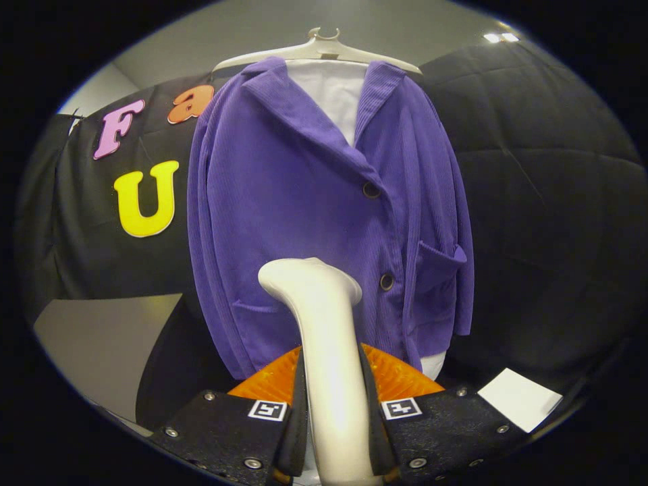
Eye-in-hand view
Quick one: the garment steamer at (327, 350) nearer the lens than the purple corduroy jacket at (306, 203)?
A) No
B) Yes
B

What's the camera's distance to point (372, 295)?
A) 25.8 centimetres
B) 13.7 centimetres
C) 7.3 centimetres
A

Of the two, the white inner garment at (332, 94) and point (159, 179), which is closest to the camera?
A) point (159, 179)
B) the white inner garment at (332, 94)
B

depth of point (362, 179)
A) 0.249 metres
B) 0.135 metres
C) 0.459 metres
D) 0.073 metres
A

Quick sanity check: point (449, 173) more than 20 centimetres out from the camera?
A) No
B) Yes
B

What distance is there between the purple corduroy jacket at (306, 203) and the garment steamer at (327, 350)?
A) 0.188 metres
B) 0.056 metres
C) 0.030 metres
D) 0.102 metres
A

